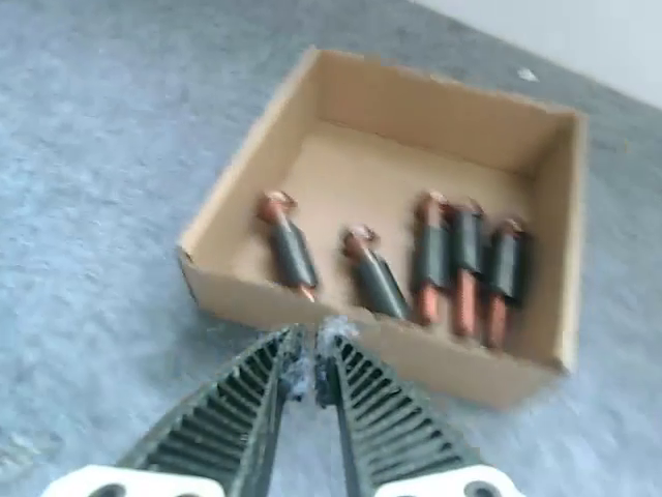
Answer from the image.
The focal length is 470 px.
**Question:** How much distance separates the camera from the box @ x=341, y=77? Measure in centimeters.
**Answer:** Roughly 26.5 centimeters.

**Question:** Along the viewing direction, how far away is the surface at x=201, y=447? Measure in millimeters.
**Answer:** It's roughly 84 millimeters from the lens.

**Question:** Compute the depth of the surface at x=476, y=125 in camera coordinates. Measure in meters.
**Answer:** It's about 0.256 meters away.

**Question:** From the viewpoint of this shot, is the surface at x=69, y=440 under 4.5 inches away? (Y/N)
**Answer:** N.

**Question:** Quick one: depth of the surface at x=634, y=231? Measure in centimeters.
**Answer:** Somewhere near 26.6 centimeters.

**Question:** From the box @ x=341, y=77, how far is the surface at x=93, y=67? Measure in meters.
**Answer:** My estimate is 0.177 meters.

